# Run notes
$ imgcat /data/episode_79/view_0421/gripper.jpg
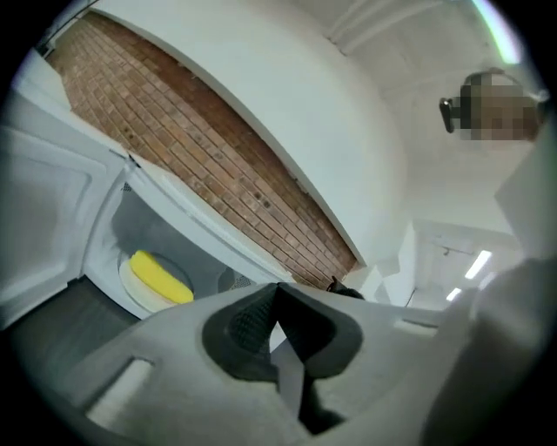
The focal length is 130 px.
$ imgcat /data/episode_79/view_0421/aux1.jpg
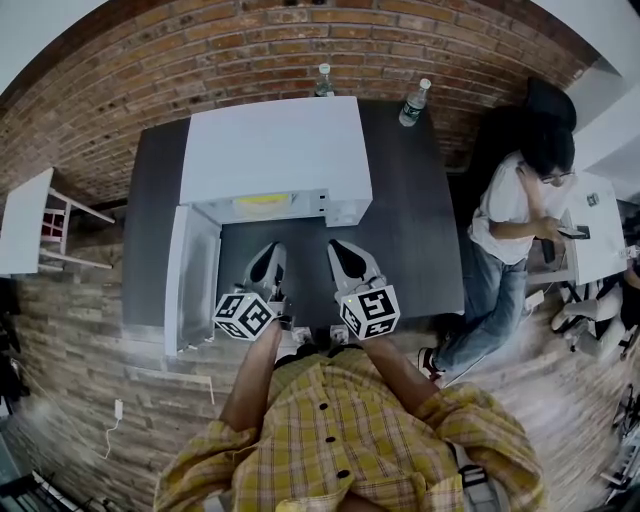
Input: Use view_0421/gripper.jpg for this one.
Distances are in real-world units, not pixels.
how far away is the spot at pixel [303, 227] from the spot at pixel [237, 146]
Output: 0.619 meters
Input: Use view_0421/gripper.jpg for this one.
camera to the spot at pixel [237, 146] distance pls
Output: 0.607 meters
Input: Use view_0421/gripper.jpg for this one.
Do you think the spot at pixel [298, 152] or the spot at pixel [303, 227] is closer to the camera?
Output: the spot at pixel [298, 152]
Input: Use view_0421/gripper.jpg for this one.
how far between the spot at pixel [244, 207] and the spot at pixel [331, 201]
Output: 0.497 meters
